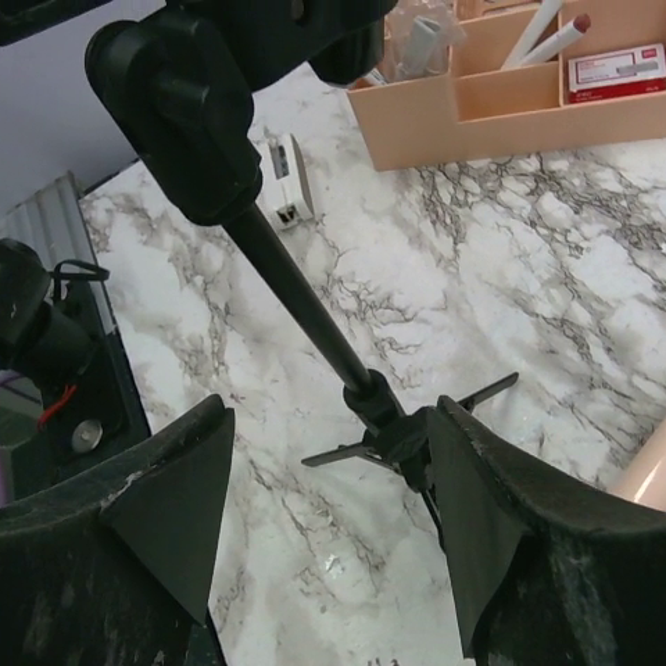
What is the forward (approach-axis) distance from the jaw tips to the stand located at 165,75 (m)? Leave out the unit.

0.016

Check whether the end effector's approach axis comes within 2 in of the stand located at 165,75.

No

